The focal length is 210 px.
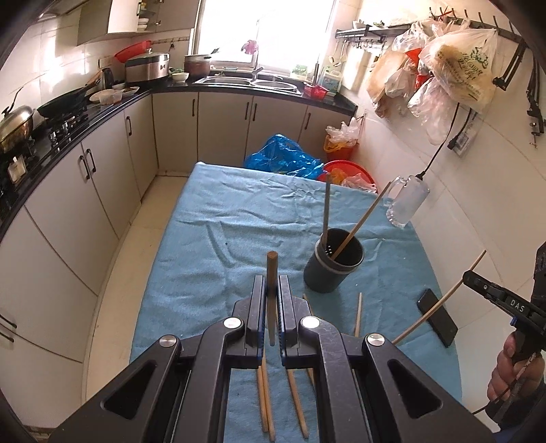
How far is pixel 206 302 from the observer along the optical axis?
322mm

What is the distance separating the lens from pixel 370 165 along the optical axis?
1079 millimetres

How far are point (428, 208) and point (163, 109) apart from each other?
1650 millimetres

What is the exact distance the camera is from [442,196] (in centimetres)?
57.0

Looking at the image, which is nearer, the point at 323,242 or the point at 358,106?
the point at 323,242

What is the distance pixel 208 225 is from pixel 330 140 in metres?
1.052

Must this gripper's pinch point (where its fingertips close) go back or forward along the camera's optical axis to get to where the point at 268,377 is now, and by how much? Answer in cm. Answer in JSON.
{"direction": "forward", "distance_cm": 12.7}

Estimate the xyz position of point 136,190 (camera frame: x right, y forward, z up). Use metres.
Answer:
(-0.941, 1.228, 0.258)

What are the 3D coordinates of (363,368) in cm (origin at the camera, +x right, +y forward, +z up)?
(3.6, 6.2, -5.5)

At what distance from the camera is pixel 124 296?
35.52 inches

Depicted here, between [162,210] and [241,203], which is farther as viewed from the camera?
[162,210]

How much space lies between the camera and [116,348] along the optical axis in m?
0.706

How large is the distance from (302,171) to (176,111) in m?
1.069

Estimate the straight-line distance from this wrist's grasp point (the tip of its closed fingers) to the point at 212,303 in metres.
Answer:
0.234

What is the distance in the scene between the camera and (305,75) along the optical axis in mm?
1480

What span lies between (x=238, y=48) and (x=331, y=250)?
1935 mm

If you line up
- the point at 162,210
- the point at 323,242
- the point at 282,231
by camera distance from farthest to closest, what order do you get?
the point at 162,210, the point at 282,231, the point at 323,242

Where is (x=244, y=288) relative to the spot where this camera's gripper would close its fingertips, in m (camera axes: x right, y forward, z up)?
(-0.046, 0.220, -0.072)

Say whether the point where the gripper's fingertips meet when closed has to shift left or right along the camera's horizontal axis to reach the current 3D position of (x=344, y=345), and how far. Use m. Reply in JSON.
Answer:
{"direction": "right", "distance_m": 0.028}

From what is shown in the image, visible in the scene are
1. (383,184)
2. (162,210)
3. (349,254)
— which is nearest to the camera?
(349,254)

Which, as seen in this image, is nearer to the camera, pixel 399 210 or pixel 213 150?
pixel 399 210

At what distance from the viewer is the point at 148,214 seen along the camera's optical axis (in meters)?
1.314

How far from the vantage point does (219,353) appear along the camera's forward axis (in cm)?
6.2

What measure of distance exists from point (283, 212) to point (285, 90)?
118.4 centimetres

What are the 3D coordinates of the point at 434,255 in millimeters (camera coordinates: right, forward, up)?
(599, 598, -104)

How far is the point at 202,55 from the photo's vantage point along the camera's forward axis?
1.153 m

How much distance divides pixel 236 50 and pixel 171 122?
0.912 meters
